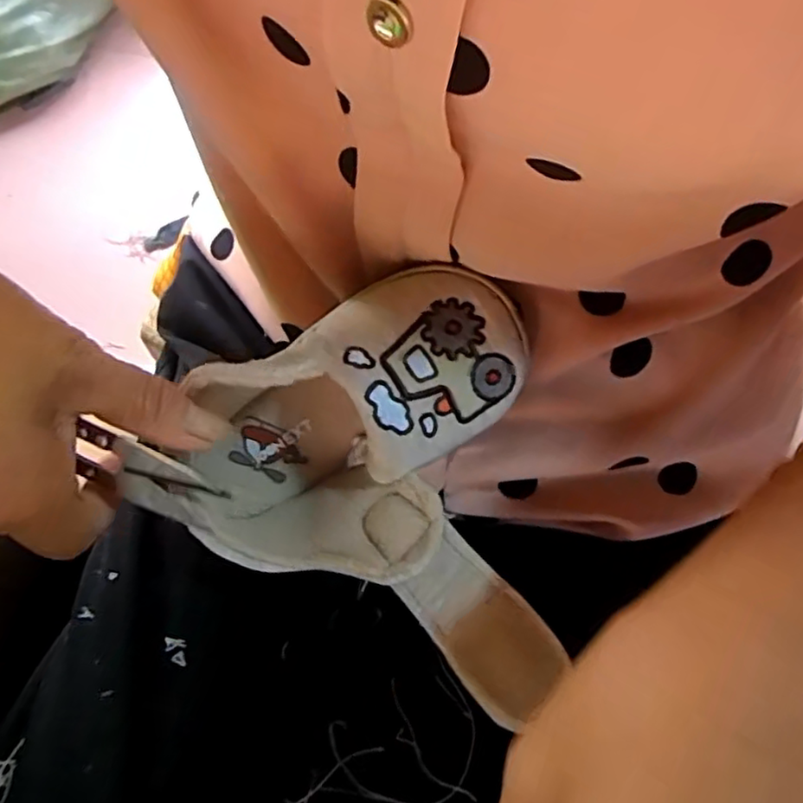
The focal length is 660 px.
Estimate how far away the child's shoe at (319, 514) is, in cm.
24.6
